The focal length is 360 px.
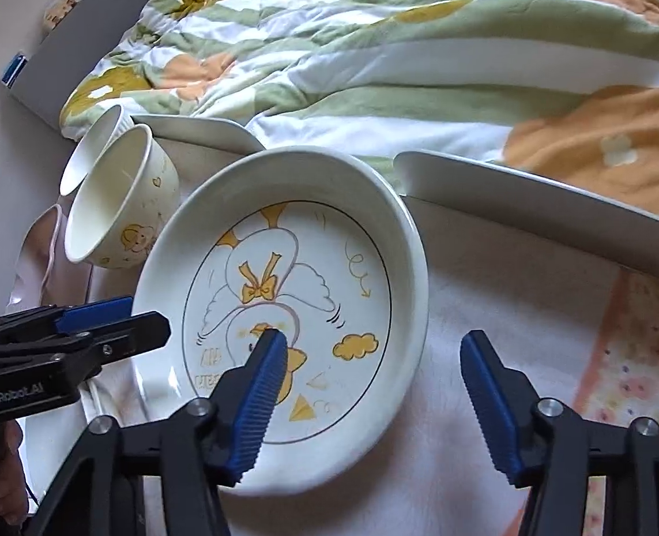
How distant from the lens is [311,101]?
522mm

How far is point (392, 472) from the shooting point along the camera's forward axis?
0.132 m

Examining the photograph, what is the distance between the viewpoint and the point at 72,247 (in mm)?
220

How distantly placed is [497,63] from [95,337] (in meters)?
0.474

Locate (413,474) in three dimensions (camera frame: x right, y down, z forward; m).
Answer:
(0.033, 0.087, 0.127)

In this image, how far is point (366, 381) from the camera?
5.92 inches

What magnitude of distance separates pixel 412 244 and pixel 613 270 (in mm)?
88

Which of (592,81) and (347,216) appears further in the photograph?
(592,81)

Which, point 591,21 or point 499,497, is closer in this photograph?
point 499,497

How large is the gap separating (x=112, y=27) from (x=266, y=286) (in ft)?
4.267

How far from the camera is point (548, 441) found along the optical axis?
6.2cm

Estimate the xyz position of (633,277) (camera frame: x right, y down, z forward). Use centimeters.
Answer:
(12.5, 0.6, 10.7)

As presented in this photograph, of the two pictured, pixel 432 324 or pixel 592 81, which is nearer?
pixel 432 324

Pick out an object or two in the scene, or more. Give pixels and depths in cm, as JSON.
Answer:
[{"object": "flat white plate", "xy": [601, 224], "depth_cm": 10.4}]

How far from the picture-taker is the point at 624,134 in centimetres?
27.4

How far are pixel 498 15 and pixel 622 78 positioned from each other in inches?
7.07

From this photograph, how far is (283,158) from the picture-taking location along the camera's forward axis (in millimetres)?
185

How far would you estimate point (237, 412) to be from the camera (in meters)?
0.081
